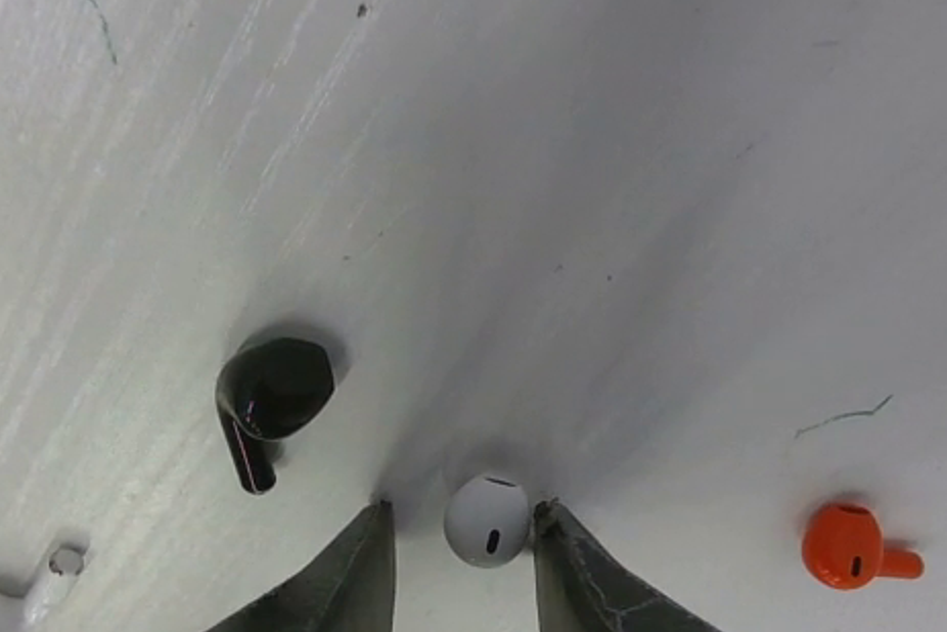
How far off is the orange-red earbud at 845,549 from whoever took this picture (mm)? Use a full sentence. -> From where the picture was taken, the orange-red earbud at 845,549 is about 153 mm away.
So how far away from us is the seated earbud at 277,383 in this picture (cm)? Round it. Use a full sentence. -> From the viewpoint of this photo, the seated earbud at 277,383 is 12 cm away.
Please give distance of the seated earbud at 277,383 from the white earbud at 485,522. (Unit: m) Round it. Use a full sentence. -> The distance of the seated earbud at 277,383 from the white earbud at 485,522 is about 0.04 m.
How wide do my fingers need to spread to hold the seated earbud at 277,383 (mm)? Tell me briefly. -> Measured across, the seated earbud at 277,383 comes to 14 mm.
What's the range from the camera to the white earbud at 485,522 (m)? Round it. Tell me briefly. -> The white earbud at 485,522 sits 0.14 m from the camera.
